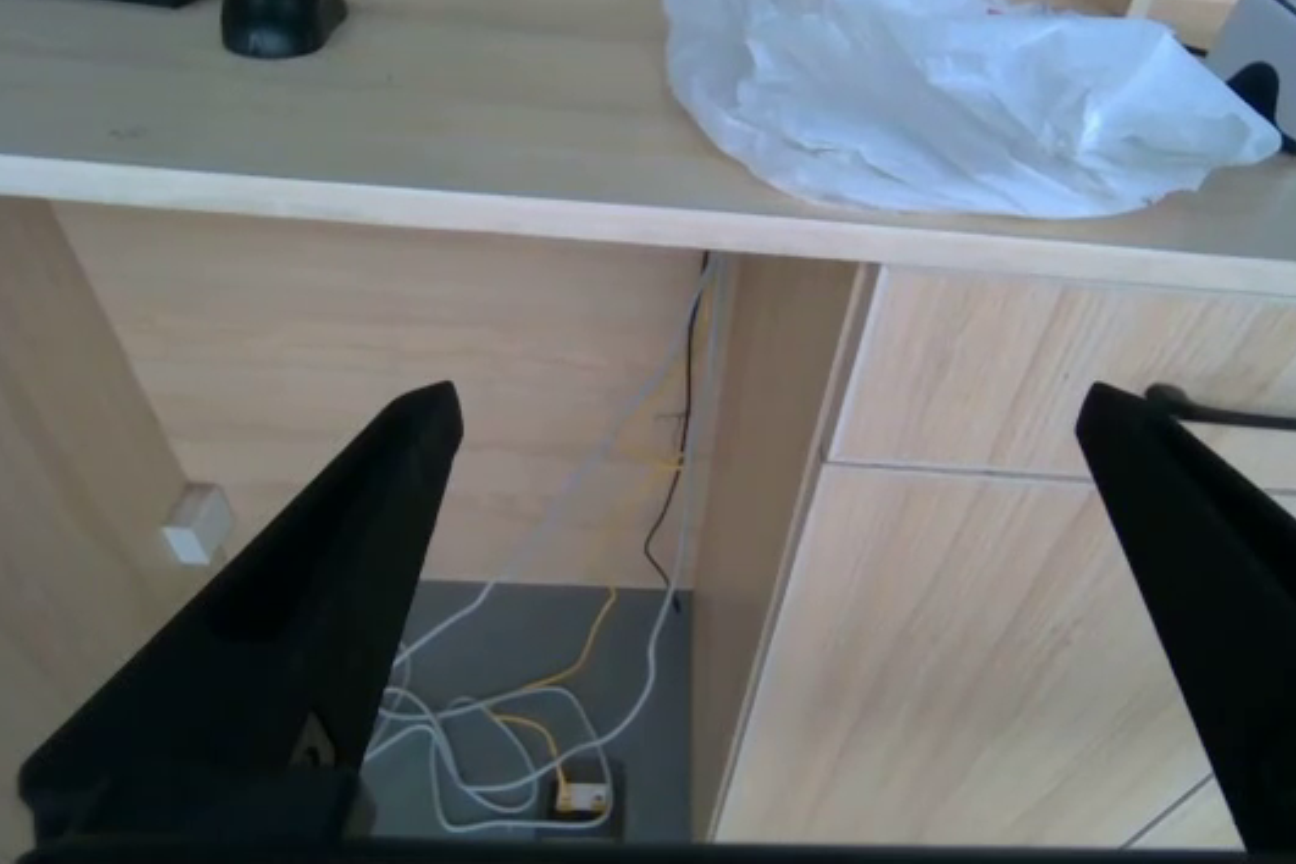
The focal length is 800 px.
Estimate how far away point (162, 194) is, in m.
0.327
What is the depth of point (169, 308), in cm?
87.7
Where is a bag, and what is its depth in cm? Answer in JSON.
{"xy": [899, 96], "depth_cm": 30.1}
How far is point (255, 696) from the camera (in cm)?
7.2
